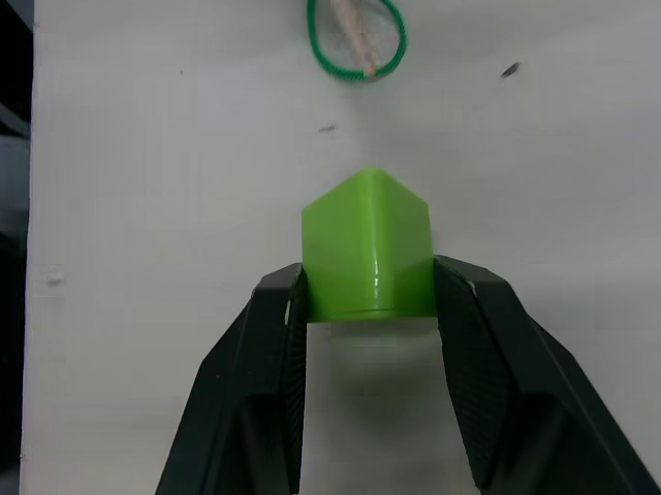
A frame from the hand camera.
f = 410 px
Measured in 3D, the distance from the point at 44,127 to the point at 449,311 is 0.150 m.
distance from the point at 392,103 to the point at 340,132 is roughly 0.020 m
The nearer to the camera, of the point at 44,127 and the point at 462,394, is the point at 462,394.
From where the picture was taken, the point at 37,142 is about 0.140 m away.
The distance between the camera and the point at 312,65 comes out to 0.141 m.
